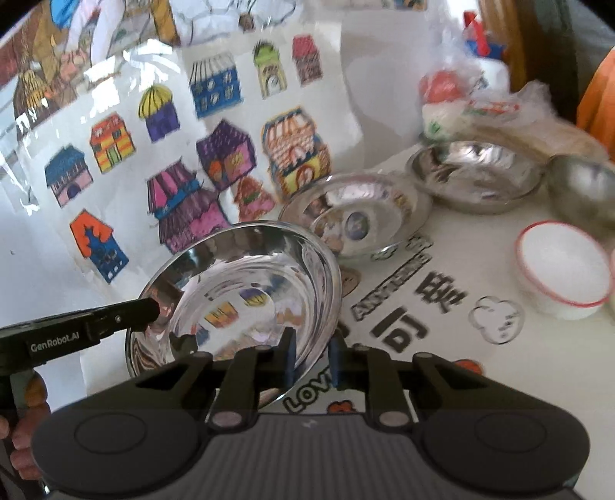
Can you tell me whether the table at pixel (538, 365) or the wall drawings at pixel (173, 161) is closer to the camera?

The table is the nearer one.

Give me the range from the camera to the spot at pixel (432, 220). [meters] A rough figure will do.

The camera is 0.27 m from the spot at pixel (432, 220).

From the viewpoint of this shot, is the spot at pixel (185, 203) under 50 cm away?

Yes

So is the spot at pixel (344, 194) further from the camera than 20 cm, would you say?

Yes

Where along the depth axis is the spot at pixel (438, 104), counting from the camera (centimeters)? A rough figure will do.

The depth is 36 cm.

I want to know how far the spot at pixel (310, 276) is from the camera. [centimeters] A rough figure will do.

The camera is 19 cm from the spot at pixel (310, 276).

